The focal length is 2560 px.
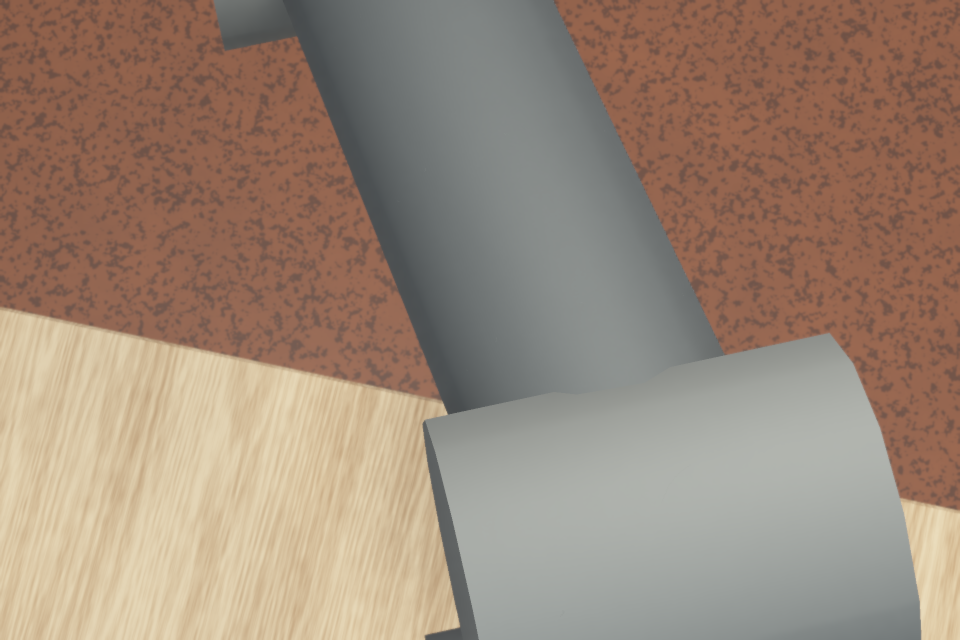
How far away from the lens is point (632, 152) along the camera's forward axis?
6.308 ft

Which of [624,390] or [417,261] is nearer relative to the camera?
[624,390]

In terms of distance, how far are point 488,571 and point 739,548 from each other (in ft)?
0.176

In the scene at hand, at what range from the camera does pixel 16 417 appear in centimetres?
113.4

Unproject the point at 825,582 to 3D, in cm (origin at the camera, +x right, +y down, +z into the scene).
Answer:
(7.4, 5.6, 54.7)

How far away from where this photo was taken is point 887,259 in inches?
74.66

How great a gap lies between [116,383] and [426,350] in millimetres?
537

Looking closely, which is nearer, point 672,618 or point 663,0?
point 672,618

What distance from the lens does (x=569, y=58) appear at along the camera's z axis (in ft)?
2.128

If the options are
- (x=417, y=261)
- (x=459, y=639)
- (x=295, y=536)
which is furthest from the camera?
(x=295, y=536)

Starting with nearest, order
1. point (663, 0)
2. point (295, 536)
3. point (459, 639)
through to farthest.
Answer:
point (459, 639), point (295, 536), point (663, 0)

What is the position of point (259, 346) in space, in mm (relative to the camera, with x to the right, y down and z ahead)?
(-162, 19, 1874)

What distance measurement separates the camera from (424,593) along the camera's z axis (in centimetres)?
110.9

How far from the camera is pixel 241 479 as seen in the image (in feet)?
3.691

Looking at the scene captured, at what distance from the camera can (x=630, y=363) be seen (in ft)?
1.899

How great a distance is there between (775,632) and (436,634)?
432 mm

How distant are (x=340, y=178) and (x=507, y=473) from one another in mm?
1374

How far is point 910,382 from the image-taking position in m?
1.866

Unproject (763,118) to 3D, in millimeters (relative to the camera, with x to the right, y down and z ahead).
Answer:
(214, -152, 1932)

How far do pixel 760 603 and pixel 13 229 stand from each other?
1421mm

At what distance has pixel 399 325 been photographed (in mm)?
1879

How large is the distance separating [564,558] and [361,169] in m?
0.146
